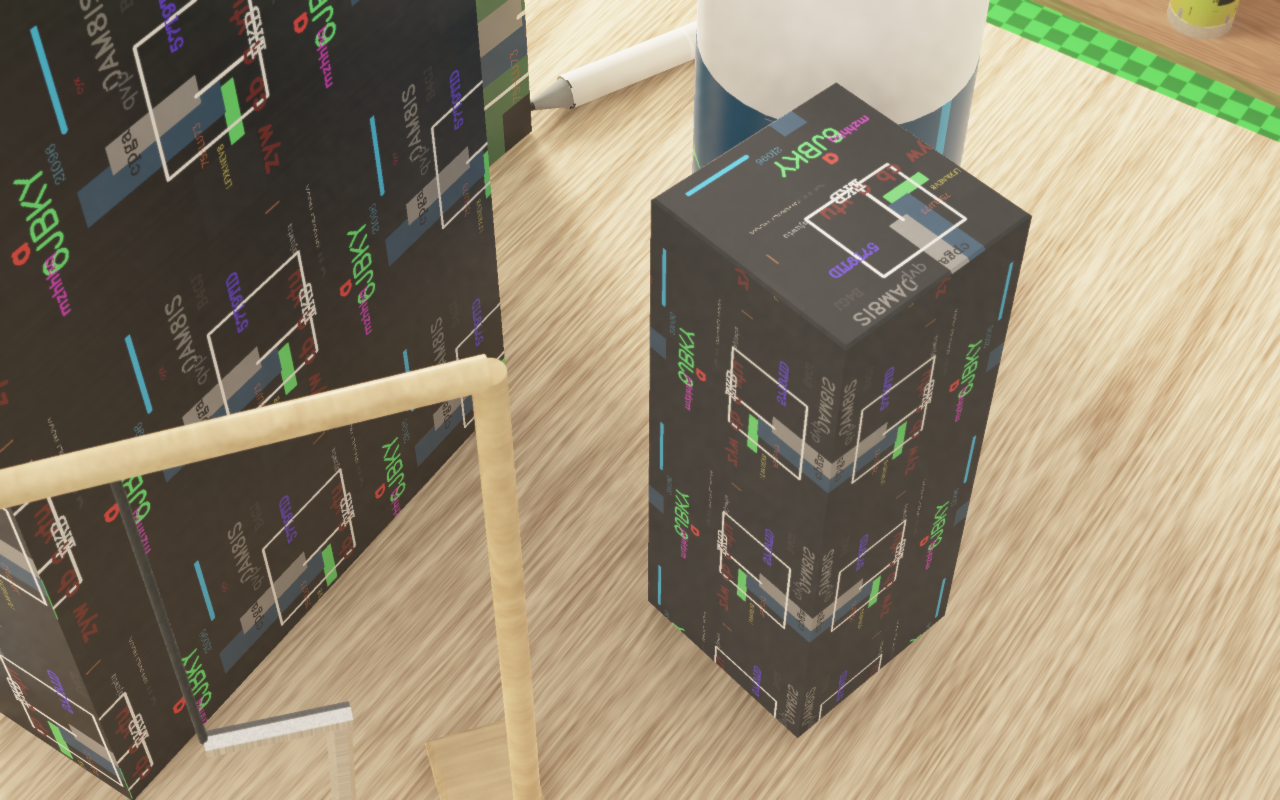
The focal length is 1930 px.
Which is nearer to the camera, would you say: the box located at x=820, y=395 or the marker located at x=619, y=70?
The box
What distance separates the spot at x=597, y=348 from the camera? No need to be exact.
722 millimeters
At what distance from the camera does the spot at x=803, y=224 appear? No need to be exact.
498 millimeters
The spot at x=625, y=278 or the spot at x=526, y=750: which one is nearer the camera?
The spot at x=526, y=750
